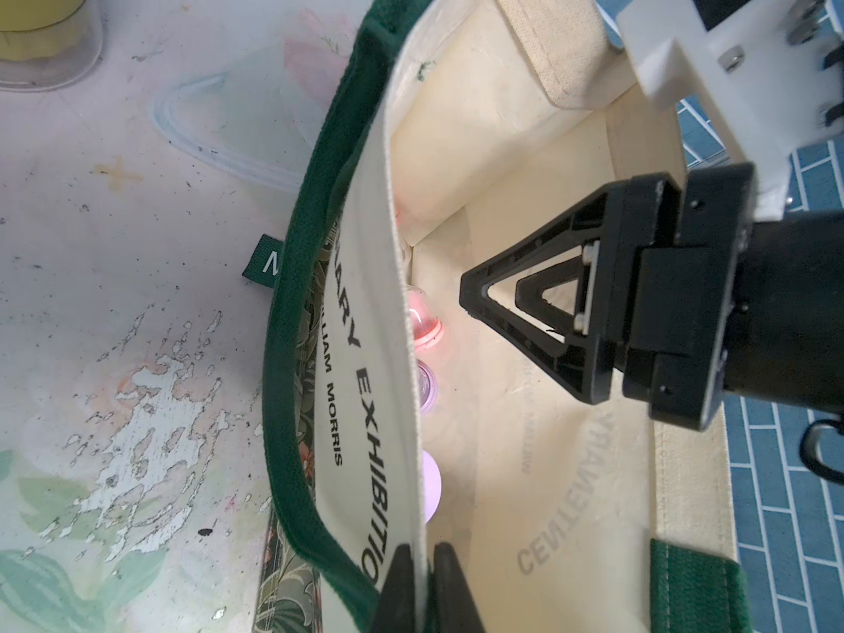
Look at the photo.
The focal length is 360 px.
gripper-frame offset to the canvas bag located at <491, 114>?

1.2 inches to the right; 3.9 inches up; 5.7 inches forward

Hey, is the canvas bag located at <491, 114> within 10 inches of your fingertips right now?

yes

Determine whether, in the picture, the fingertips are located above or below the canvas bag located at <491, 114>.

below

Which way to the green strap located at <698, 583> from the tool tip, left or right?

right

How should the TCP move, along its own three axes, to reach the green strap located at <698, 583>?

4.8 inches to the right; 3.1 inches down; 1.3 inches forward

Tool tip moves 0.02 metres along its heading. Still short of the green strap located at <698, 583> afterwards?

yes

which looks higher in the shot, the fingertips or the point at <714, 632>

the fingertips

